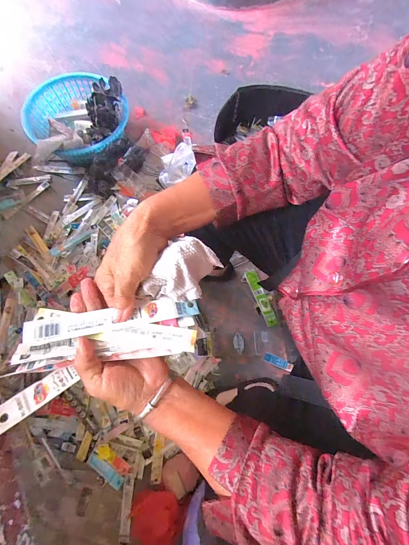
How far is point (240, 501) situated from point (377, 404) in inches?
5.68

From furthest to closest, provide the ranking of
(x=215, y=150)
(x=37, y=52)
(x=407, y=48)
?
(x=37, y=52) → (x=215, y=150) → (x=407, y=48)

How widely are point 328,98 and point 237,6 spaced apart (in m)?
1.267

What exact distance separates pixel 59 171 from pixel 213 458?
0.958 meters

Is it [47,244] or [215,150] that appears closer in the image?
[215,150]

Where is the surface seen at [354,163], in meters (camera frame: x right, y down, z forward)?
(0.140, -0.101, 0.230)

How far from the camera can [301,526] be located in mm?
202

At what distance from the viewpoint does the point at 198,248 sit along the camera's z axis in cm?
27.9

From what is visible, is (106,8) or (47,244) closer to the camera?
(47,244)

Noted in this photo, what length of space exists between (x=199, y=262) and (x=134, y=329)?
0.102m

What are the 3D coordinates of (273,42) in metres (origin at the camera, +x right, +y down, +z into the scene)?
(0.287, -0.965, 1.041)

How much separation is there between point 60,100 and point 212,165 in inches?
35.53

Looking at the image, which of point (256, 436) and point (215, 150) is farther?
point (215, 150)

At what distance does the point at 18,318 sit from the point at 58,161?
1.771ft

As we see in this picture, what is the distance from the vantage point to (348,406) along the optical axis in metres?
0.208

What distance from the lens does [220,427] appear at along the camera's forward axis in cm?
24.6

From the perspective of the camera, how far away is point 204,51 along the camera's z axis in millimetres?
1018

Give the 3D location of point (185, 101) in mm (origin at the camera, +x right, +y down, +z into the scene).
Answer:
(-69, -627, 908)

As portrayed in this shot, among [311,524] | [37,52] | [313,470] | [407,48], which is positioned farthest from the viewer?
[37,52]

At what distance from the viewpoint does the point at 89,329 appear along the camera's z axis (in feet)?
0.838

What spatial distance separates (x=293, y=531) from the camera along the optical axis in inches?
7.91

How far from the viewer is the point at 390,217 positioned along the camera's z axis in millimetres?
178

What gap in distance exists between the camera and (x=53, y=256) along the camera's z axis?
731mm
